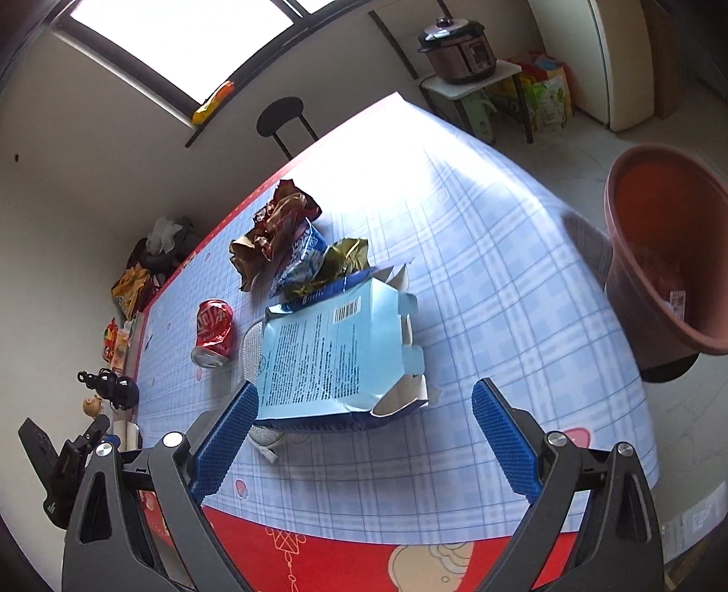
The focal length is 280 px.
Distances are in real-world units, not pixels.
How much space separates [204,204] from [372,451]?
5.135ft

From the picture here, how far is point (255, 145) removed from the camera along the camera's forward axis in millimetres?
1158

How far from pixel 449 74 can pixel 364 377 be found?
1209 mm

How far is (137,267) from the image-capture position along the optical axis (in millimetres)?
1121

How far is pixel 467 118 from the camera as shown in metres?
0.95

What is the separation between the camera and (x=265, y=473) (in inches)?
10.64

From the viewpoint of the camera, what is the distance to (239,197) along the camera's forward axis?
136.4 cm

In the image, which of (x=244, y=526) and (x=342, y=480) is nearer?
(x=342, y=480)

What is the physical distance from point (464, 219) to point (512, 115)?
4.530 ft

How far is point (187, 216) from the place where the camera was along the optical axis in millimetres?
1325

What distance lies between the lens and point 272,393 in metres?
0.24

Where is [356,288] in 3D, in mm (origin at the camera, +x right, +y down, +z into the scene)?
(-5, -12, 243)

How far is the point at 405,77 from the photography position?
3.446ft

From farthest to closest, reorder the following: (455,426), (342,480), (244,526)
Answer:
(244,526), (342,480), (455,426)

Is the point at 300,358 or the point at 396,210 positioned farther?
the point at 396,210

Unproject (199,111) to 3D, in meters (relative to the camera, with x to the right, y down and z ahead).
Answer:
(-0.770, -0.903, 0.920)

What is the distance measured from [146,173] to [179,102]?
16.32 inches

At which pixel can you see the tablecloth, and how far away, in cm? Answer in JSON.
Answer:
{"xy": [455, 191], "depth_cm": 25.0}
